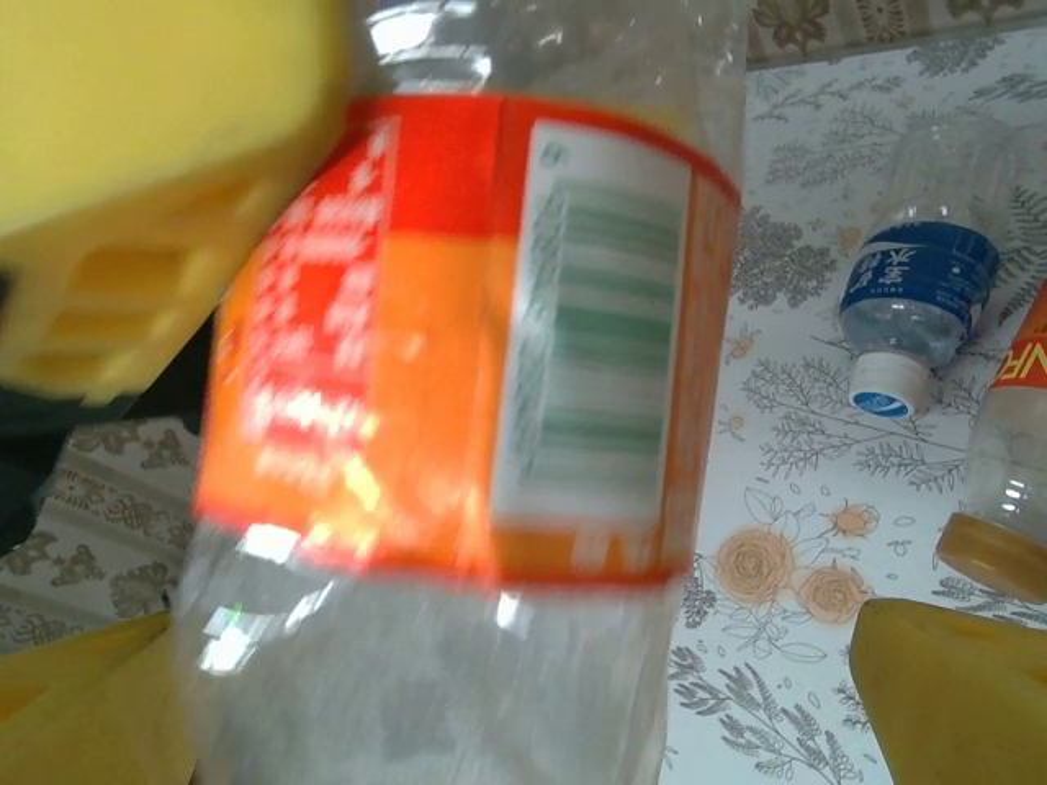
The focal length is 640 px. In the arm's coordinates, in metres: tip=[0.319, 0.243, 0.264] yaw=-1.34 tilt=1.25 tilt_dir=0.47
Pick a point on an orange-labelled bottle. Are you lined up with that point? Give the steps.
Orange-labelled bottle: at (475, 327)
Spot straight below the gripper: (536, 635)
Offset right in the picture ≈ 0.028 m (measured in the arm's xy plane; from this camera angle, the point appears left of the landing spot)
Offset up in the picture ≈ 0.003 m
Picture right, in the arm's axes = (cos(yaw), sin(yaw)) = (cos(-1.34), sin(-1.34)) = (0.229, -0.973)
Picture up, in the arm's axes = (-sin(yaw), cos(yaw)) = (0.973, 0.229)
Move = offset right × picture right + offset up × picture up = 0.028 × (0.229, -0.973) + 0.003 × (0.973, 0.229) = (0.009, -0.027) m
Goal = tip + move = (0.319, 0.243) + (0.009, -0.027) = (0.328, 0.216) m
Length of the move = √(0.009² + (-0.027)²) = 0.028 m
Lined up (within 0.02 m)? 0.028 ≥ 0.02, so no
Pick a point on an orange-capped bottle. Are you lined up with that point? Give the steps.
Orange-capped bottle: at (1006, 491)
Spot straight below the gripper: (536, 635)
Offset right in the picture ≈ 0.086 m
Offset up in the picture ≈ 0.101 m
Picture right, in the arm's axes = (cos(yaw), sin(yaw)) = (cos(-1.34), sin(-1.34)) = (0.229, -0.973)
Picture up, in the arm's axes = (-sin(yaw), cos(yaw)) = (0.973, 0.229)
Move = offset right × picture right + offset up × picture up = 0.086 × (0.229, -0.973) + 0.101 × (0.973, 0.229) = (0.118, -0.061) m
Goal = tip + move = (0.319, 0.243) + (0.118, -0.061) = (0.437, 0.182) m
Length of the move = √(0.118² + (-0.061)²) = 0.133 m
Lined up (within 0.02 m)? 0.133 ≥ 0.02, so no
